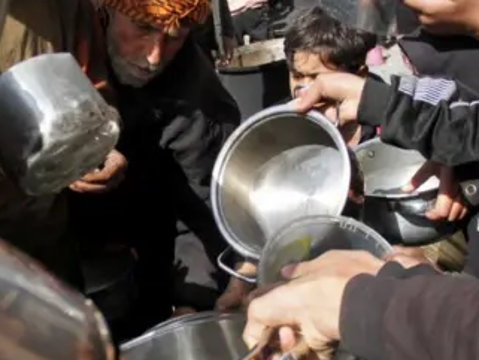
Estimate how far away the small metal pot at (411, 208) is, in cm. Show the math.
Opposite edges: (404, 148), (404, 245)
True span ≈ 23.7 cm
Span in pixels = 245 − 148 = 97 px
Focal length ≈ 760 px
Distance from the camera = focal length × true span ÷ span in pixels = 760 × 23.7 ÷ 97 = 185.7 cm
